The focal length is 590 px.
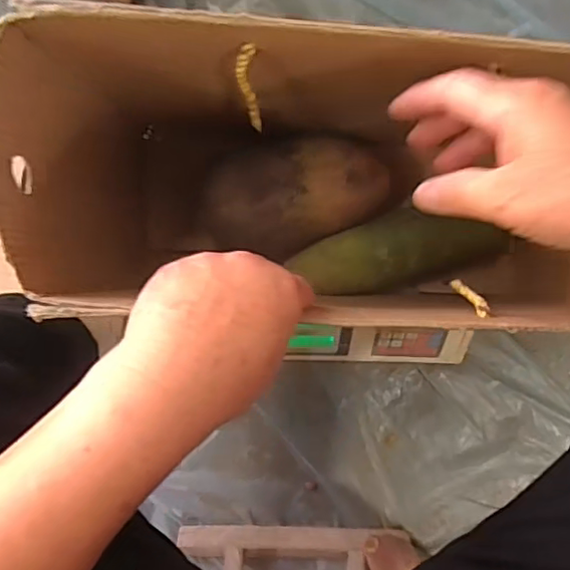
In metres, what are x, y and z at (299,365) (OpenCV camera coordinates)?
(0.018, 0.094, 0.667)

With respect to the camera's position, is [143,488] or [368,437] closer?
[143,488]

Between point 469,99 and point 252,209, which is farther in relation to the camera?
point 252,209

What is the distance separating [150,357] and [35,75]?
0.587 feet

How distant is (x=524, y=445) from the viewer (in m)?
0.664

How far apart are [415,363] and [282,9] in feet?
1.342

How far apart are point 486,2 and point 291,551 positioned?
0.642 meters

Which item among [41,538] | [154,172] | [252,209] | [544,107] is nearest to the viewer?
[41,538]

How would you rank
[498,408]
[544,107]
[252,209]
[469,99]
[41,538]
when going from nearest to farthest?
[41,538]
[544,107]
[469,99]
[252,209]
[498,408]

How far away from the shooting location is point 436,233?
0.499 metres

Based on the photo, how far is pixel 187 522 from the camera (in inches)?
26.38

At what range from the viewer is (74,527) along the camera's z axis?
21.7cm

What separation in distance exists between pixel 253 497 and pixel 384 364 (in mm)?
223

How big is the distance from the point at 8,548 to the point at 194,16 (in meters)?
0.243

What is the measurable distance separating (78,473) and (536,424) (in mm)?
591

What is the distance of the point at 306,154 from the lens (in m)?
0.491

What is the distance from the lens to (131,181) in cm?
52.8

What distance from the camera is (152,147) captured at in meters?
0.551

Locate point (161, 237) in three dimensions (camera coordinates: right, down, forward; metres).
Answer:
(-0.108, -0.040, 0.543)

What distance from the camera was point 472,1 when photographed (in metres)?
0.649

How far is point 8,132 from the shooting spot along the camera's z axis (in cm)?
32.4

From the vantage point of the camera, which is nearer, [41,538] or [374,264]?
[41,538]

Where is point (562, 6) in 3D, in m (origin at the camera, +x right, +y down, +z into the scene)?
(0.313, -0.311, 0.668)
